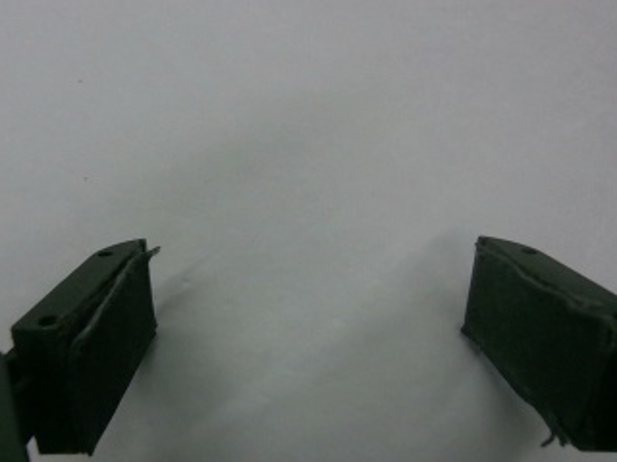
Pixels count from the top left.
Report the depth value at the spot at pixel <552, 20>. No need to be exact.

Its depth is about 162 mm.

Tell me the distance from the viewpoint to the spot at pixel <199, 147>. No need to be exact.

Estimated at 128 mm.

Which lies at the greater depth: the spot at pixel <89, 25> or the spot at pixel <62, 249>?

The more distant is the spot at pixel <89, 25>.

Can you tell if the spot at pixel <301, 276> is closer to the camera than the spot at pixel <440, 85>? Write 1 for yes and 0 for no.

1

Can you estimate how far the spot at pixel <552, 20> is from the spot at pixel <440, 85>? No need to be exact.

I get 58 mm.

how far between the spot at pixel <62, 249> and the spot at pixel <415, 101>
No need to be exact.

It's about 118 mm.

What's the depth of the spot at pixel <415, 101> in this frame? No need to be exact.

Depth: 141 mm.

